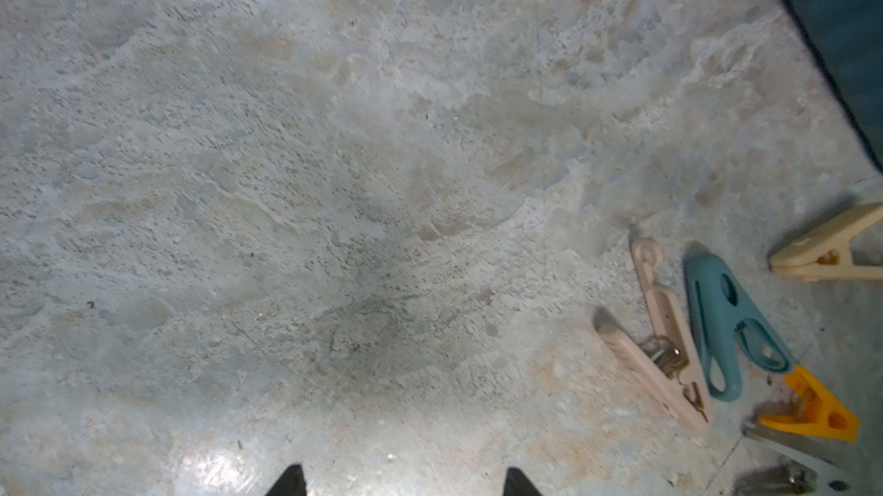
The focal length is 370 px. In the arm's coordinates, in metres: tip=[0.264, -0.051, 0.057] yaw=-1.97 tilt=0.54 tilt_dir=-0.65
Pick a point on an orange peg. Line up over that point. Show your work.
Orange peg: at (821, 418)
Where the gripper would land: (385, 412)
Error right in the picture ≈ 0.194 m
Error up in the picture ≈ -0.008 m
Picture right, in the arm's axes = (cos(yaw), sin(yaw)) = (cos(-1.97), sin(-1.97)) = (-0.389, -0.921)
Picture up, in the arm's axes = (-sin(yaw), cos(yaw)) = (0.921, -0.389)
Move = error right × picture right + error up × picture up = 0.194 × (-0.389, -0.921) + (-0.008) × (0.921, -0.389) = (-0.083, -0.176) m
New position = tip + move = (0.264, -0.051) + (-0.083, -0.176) = (0.181, -0.227) m
Length of the move = √((-0.083)² + (-0.176)²) = 0.195 m
Lined up already (within 0.02 m)? 0.195 ≥ 0.02, so no
